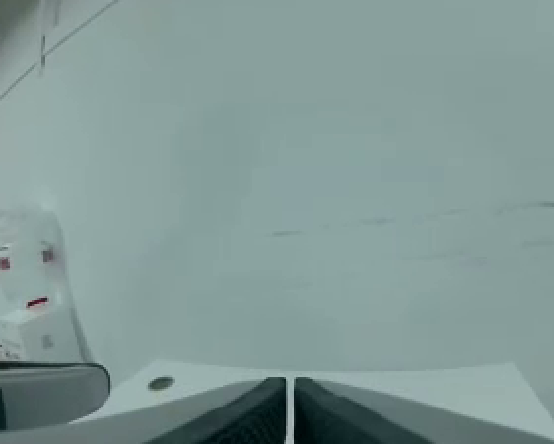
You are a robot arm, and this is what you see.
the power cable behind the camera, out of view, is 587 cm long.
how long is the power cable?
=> the power cable is 587 cm long.
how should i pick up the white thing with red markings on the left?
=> gently, without tearing its cover
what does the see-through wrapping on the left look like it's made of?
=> thin clear plastic
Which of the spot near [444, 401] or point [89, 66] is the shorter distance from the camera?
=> spot near [444, 401]
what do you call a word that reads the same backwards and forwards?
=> a palindrome
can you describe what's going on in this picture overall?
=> a gripper with dark ridged fingers points at a big, mostly empty pale surface with a few faint scuff marks. off to the left there's a white item with red markings in what looks like clear wrapping. nothing is being held right now.
